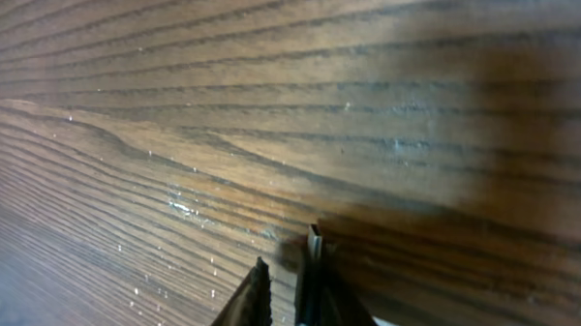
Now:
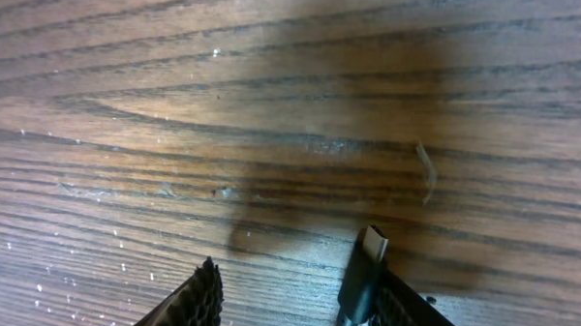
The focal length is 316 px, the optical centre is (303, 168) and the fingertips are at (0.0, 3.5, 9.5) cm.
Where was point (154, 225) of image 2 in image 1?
[250, 262]
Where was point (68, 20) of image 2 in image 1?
[208, 61]
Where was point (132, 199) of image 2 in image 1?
[234, 233]
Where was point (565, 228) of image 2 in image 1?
out of view
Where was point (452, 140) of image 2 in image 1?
out of view
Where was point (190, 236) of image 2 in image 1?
[284, 281]
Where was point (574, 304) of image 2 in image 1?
out of view
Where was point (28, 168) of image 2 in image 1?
[148, 185]
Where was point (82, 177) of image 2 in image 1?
[192, 202]
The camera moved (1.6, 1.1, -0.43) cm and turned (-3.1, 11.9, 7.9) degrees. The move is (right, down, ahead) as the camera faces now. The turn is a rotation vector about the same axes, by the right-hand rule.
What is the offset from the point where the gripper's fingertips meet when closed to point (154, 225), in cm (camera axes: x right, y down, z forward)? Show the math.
In image 1: (250, 262)
Lens distortion: small
Without the rotation = (250, 262) rotated by (3.1, -11.9, -7.9) degrees = (194, 259)
Shift in x = 194 - 154 = 40 px
Pixels from centre = 194 - 303 = -109 px
Depth = (focal length * move right - pixels from centre * move ahead) / shift = (316 * 1.6 - (-109) * (-0.43)) / 40 = (505.6 - 46.87) / 40 = 458.73 / 40 = 11.5 cm
Right of the camera = (x - centre x) * depth / focal length = (154 - 303) * 11.5 / 316 = -5.4 cm
Down from the camera = (y - centre y) * depth / focal length = (225 - 168) * 11.5 / 316 = 2.1 cm
Offset = (right, down, depth) - fingertips = (-5.4, 2.1, 11.5) - (0.0, 3.5, 9.5) = (-5.4, -1.4, 2.0) cm
Would closing now pinch that exact spot? no
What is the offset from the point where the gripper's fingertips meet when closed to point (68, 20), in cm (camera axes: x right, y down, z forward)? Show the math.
In image 1: (208, 61)
Lens distortion: small
Without the rotation = (208, 61) rotated by (3.1, -11.9, -7.9) degrees = (110, 51)
Shift in x = 110 - 68 = 42 px
Pixels from centre = 110 - 303 = -193 px
Depth = (focal length * move right - pixels from centre * move ahead) / shift = (316 * 1.6 - (-193) * (-0.43)) / 42 = (505.6 - 82.99) / 42 = 422.61 / 42 = 10.1 cm
Right of the camera = (x - centre x) * depth / focal length = (68 - 303) * 10.1 / 316 = -7.5 cm
Down from the camera = (y - centre y) * depth / focal length = (20 - 168) * 10.1 / 316 = -4.7 cm
Offset = (right, down, depth) - fingertips = (-7.5, -4.7, 10.1) - (0.0, 3.5, 9.5) = (-7.5, -8.2, 0.6) cm
Would closing now pinch that exact spot? no
